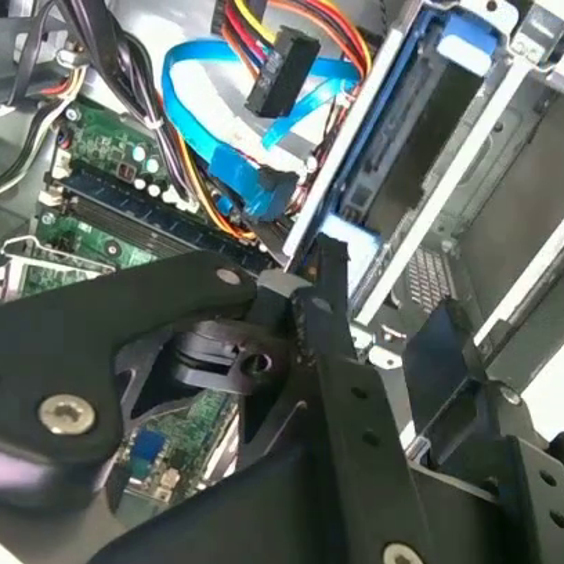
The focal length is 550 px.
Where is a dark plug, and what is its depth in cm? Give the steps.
Location: (284, 62)
Endpoints: (262, 116), (303, 32)
Span in pixels = √((303 - 262)² + (116 - 32)²) = 93 px
Physical span ≈ 2.5 cm
Distance = focal length · physical span / span in pixels = 550 · 2.5 / 93 = 14.8 cm
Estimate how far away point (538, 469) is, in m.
0.092
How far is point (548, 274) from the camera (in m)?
0.191
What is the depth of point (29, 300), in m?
0.077
